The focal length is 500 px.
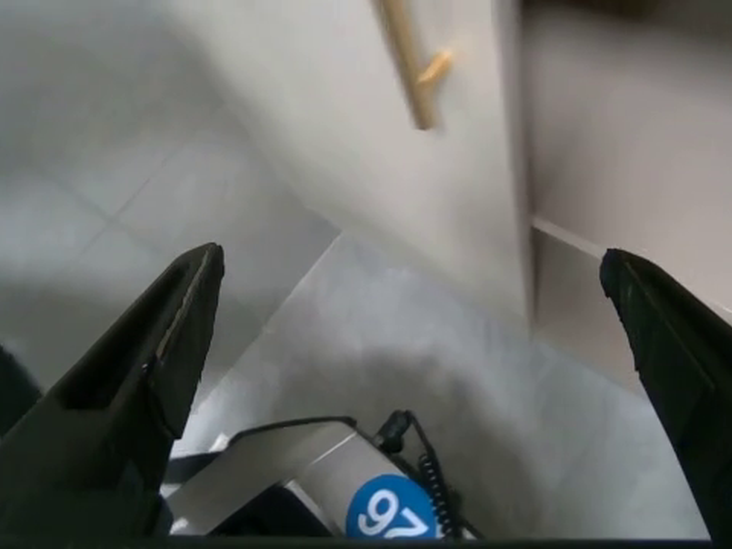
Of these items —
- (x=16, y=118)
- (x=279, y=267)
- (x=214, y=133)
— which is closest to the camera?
(x=16, y=118)

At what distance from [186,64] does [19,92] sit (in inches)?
7.56

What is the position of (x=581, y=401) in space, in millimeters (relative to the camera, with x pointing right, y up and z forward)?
(313, -186, 708)

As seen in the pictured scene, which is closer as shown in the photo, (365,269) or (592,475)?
(592,475)

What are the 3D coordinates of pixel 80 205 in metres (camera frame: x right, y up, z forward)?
(-0.374, 0.091, 0.648)

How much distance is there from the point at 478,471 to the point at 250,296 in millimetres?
513

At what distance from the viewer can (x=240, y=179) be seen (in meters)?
0.793

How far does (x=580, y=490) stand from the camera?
0.674 metres

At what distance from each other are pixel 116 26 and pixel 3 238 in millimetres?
292

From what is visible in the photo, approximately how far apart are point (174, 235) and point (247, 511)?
1.381ft

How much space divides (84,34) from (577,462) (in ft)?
2.698

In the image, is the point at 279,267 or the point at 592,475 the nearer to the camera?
the point at 592,475

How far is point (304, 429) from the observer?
0.592m

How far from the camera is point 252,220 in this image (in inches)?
33.74

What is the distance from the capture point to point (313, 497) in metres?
0.553

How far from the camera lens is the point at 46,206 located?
0.621m

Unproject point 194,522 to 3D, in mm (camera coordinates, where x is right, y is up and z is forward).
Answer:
(-203, -293, 582)

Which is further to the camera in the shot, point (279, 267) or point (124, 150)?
point (279, 267)

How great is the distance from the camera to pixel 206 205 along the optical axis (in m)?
0.776

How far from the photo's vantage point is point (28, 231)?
62.3 cm

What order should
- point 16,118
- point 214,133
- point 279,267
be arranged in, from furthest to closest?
point 279,267, point 214,133, point 16,118

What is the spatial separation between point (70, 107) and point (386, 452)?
0.544 m

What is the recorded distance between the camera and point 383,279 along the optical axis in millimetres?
897
